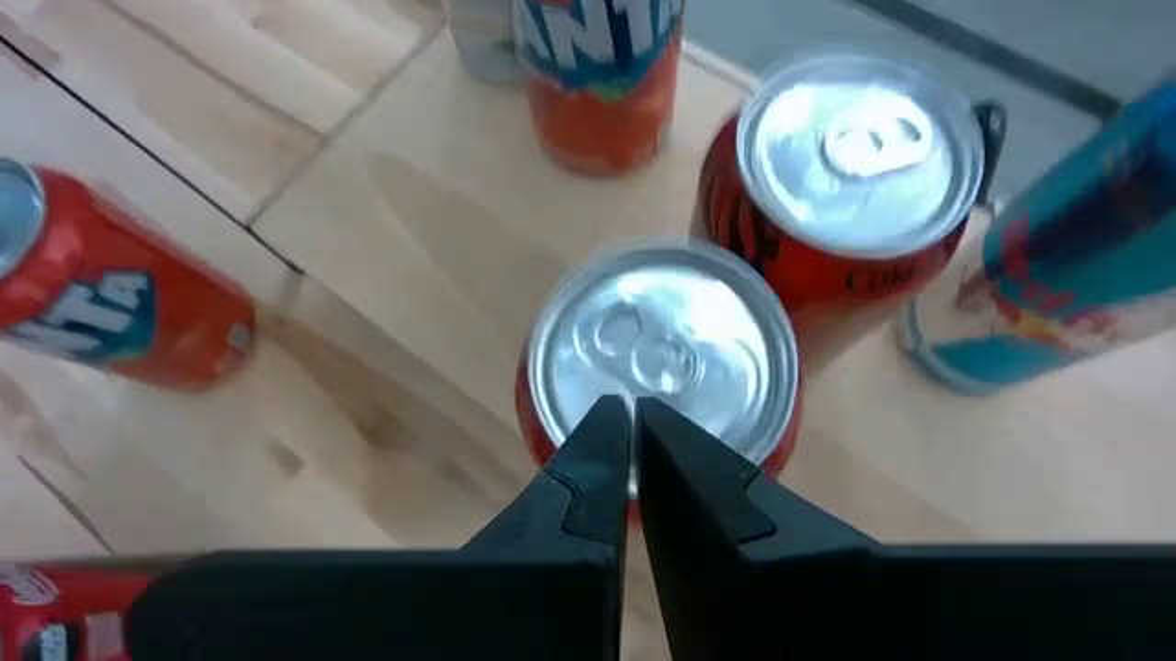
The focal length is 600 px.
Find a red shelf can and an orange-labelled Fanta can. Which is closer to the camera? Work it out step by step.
Red shelf can: at (664, 349), depth ≈ 11.8 cm
Orange-labelled Fanta can: at (603, 74), depth ≈ 21.0 cm
Compare the depths: 11.8 < 21.0
Answer: red shelf can
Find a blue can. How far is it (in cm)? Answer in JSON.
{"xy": [1064, 239], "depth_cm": 15.2}
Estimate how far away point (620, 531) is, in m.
0.06
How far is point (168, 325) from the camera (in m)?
0.25
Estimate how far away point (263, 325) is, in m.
0.32
